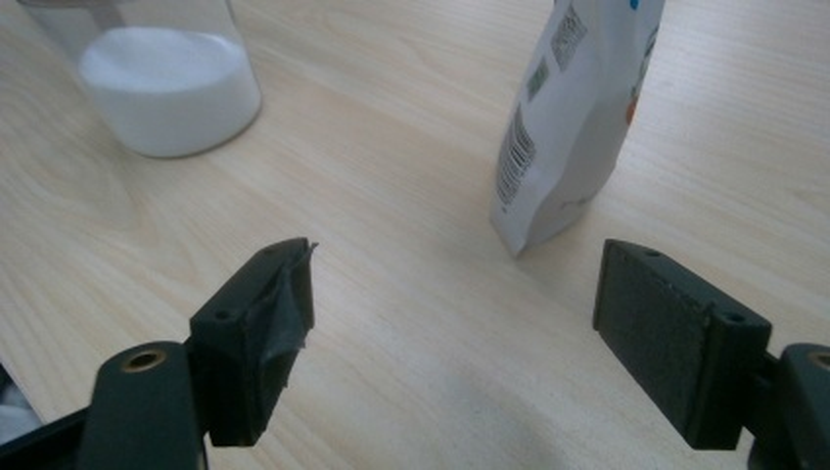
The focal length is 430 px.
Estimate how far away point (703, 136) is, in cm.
21.6
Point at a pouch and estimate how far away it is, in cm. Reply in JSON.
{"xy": [572, 118], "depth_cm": 11.9}
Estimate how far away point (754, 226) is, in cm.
18.1
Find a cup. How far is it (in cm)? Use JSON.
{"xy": [167, 83], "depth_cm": 19.0}
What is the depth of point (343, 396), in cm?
14.4
